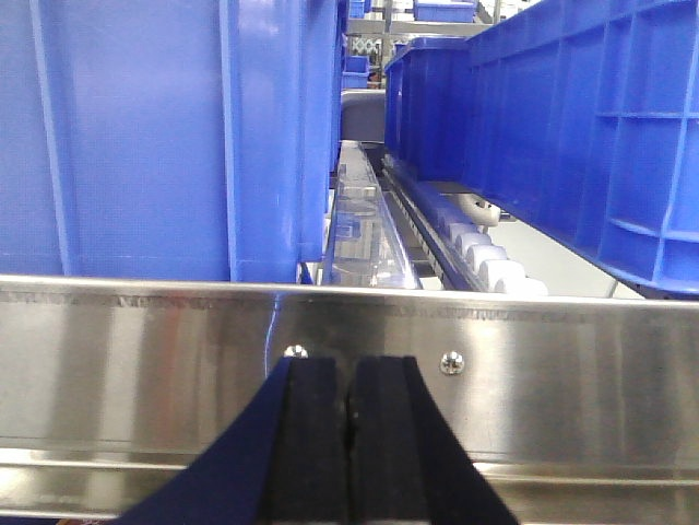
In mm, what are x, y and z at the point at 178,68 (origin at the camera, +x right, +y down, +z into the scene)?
(-58, -63, 202)

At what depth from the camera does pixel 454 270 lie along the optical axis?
1.396 ft

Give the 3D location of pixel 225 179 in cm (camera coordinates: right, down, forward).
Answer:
(-4.4, -2.3, 21.3)

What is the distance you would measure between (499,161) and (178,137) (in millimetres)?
344

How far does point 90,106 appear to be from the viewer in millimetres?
216

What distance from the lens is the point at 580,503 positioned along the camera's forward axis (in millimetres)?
228

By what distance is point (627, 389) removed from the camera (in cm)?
21.2

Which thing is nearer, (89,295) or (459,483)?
(459,483)

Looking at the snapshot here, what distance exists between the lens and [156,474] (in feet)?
0.693

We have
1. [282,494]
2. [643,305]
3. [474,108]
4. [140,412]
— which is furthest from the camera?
[474,108]

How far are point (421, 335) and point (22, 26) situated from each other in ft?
0.649

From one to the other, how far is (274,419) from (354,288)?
14.1 centimetres

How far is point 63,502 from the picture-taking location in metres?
0.188

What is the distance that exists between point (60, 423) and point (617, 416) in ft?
0.745

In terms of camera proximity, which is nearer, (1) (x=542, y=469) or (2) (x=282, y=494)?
(2) (x=282, y=494)

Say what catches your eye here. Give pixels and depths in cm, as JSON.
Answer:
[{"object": "shiny steel shelf rail", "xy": [568, 373], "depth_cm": 20.3}]

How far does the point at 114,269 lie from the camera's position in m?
0.223

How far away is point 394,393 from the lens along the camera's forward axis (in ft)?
0.307
